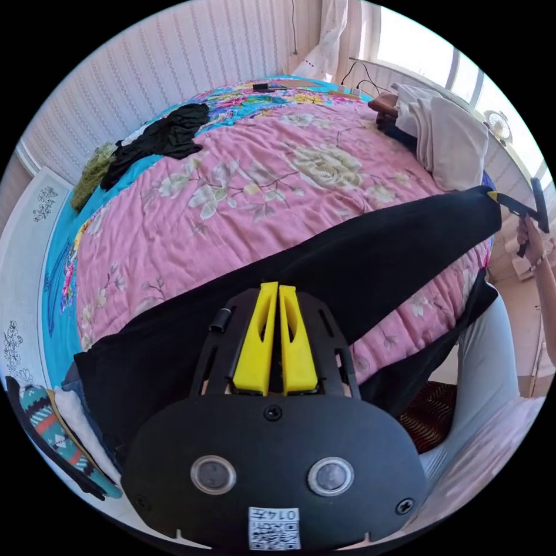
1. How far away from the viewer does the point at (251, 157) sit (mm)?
I'd estimate 443 mm.
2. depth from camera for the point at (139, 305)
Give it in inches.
Around 12.2 in.
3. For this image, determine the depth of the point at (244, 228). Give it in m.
It's about 0.365 m away.
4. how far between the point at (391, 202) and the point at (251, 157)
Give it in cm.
Approximately 43.6 cm.
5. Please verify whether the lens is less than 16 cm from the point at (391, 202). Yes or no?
No.
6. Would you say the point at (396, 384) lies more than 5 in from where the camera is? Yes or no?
Yes.
